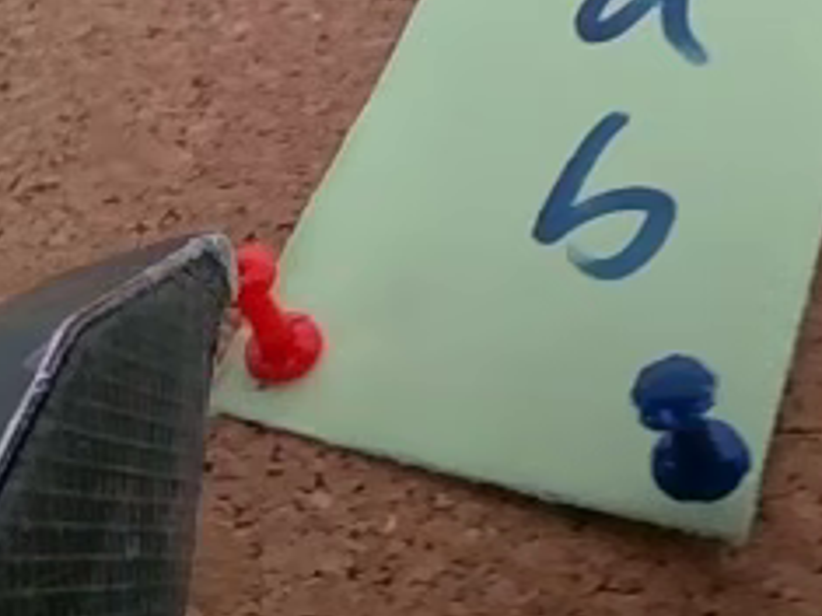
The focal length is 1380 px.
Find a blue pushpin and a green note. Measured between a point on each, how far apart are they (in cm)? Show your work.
Blue pushpin: at (694, 432), depth ≈ 11.8 cm
Green note: at (596, 197), depth ≈ 14.0 cm
Gap across the image ≈ 2.1 cm
Depth gap = 14.0 - 11.8 = 2.2 cm
Total distance = √(gap across the image² + depth gap²) = √(2.1² + 2.2²) = 3.0 cm
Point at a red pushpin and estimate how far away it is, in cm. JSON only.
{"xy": [267, 327], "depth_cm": 12.9}
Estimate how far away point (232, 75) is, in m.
0.158
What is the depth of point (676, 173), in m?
0.141
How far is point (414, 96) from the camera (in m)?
0.152
